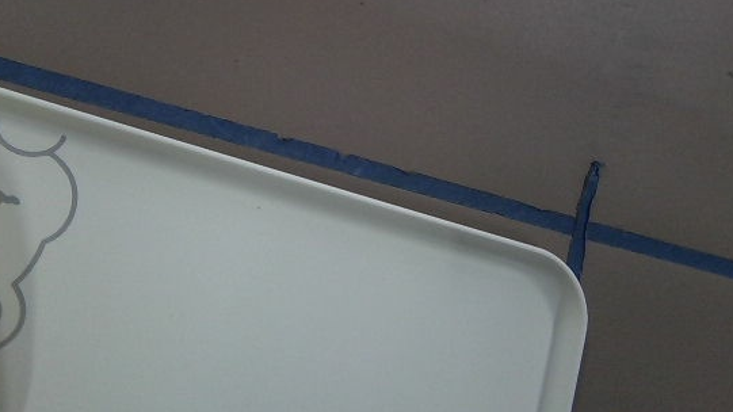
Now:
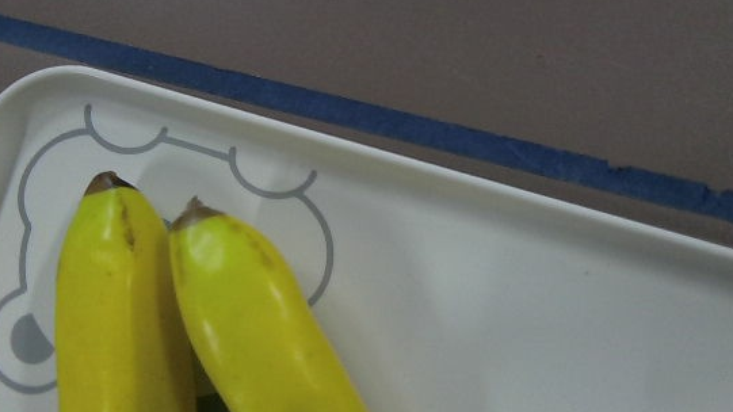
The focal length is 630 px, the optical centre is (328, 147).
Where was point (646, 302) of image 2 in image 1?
[296, 227]
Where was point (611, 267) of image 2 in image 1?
[275, 204]
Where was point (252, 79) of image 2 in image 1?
[14, 63]
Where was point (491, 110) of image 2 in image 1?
[200, 96]
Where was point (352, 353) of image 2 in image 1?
[91, 269]
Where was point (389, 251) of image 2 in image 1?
[121, 195]
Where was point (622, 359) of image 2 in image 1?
[279, 264]
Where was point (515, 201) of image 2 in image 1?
[212, 160]
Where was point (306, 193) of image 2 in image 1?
[57, 153]
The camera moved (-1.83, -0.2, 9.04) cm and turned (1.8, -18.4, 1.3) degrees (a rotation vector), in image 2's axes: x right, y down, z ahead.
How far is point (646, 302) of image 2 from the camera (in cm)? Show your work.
Match in image 1: (296, 227)
Lens distortion: small
Corrected for the turn = (296, 227) rotated by (-1.8, 18.4, -1.3) degrees = (505, 249)
Shift in x = 505 - 646 = -141 px
Pixels from centre = 505 - 328 = 177 px
Depth = (focal length * move right - pixels from centre * move ahead) / shift = (630 * (-1.83) - 177 * 9.04) / (-141) = (-1152.9 - 1600.08) / (-141) = -2752.98 / (-141) = 19.5 cm
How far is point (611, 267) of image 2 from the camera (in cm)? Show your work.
Match in image 1: (275, 204)
Lens distortion: small
Corrected for the turn = (275, 204) rotated by (-1.8, 18.4, -1.3) degrees = (482, 225)
Shift in x = 482 - 611 = -129 px
Pixels from centre = 482 - 328 = 154 px
Depth = (focal length * move right - pixels from centre * move ahead) / shift = (630 * (-1.83) - 154 * 9.04) / (-129) = (-1152.9 - 1392.16) / (-129) = -2545.06 / (-129) = 19.7 cm
